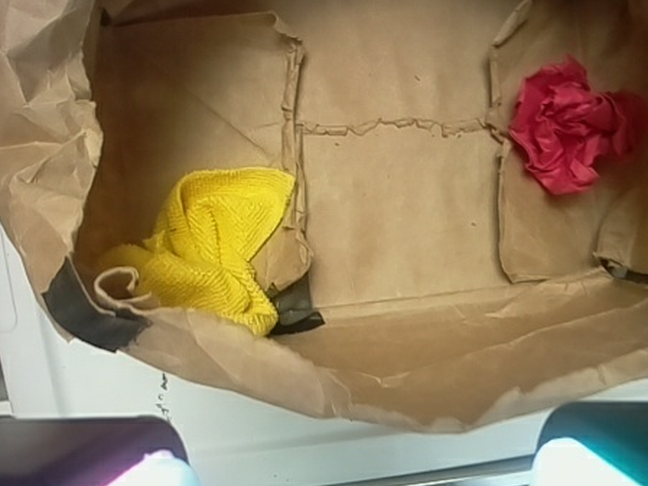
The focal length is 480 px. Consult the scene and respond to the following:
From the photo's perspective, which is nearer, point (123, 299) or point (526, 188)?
point (123, 299)

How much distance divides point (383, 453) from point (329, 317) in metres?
0.080

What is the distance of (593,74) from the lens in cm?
23.9

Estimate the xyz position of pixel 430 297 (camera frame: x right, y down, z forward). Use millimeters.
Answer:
(56, 28, 246)

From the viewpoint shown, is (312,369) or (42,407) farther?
(42,407)

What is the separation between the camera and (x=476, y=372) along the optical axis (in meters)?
0.156

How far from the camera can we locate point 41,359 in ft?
0.814

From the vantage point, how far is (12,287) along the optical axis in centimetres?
24.7

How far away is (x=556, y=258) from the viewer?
24.2cm

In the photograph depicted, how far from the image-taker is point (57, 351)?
9.79 inches

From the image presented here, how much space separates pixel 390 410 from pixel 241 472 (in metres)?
0.164

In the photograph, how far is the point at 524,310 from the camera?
23.3 cm

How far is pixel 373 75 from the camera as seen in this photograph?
24.8 centimetres

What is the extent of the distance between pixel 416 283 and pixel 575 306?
0.077m

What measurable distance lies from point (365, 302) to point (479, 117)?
0.370 feet

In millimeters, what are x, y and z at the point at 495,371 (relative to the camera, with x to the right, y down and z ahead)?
(57, 42, 153)

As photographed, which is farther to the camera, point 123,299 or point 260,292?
point 260,292

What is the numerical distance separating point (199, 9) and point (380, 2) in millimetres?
90

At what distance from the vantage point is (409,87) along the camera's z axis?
0.815ft

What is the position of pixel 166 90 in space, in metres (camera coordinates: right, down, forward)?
(-0.079, -0.076, 0.244)
